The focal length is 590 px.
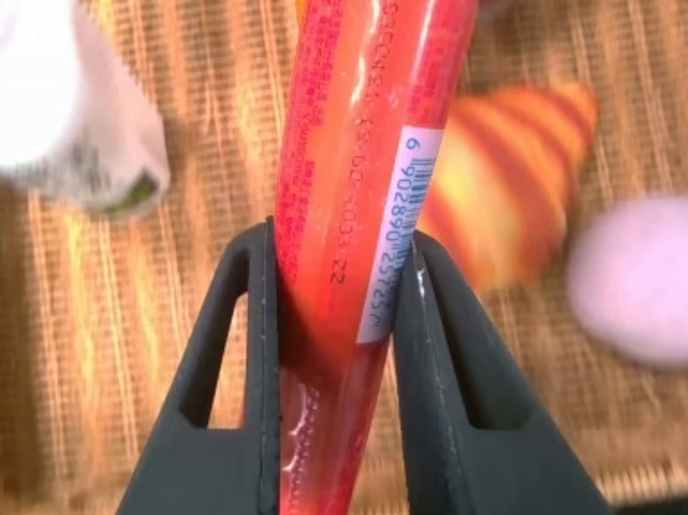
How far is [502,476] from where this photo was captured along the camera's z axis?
77 mm

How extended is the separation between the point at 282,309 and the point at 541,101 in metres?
0.173

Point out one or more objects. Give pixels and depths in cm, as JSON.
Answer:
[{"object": "sausage", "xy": [372, 140], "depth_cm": 10.1}]

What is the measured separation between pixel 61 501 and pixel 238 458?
0.210 meters

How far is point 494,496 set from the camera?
0.074 metres

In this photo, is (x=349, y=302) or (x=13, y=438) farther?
(x=13, y=438)

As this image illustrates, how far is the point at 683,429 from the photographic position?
0.249 m

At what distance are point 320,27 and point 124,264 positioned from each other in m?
0.190

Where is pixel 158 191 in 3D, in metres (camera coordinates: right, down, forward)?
(-0.081, -0.029, 0.250)

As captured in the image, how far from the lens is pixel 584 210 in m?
0.280

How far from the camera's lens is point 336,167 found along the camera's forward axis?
0.103 m

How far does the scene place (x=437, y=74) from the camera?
0.100 metres

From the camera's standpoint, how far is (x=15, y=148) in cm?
15.1

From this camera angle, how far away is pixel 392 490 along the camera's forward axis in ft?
0.766

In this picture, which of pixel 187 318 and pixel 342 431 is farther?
pixel 187 318

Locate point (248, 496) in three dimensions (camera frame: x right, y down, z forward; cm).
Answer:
(-1.2, 3.0, 7.2)

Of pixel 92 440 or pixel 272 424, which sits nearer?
pixel 272 424

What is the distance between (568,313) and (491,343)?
0.623ft
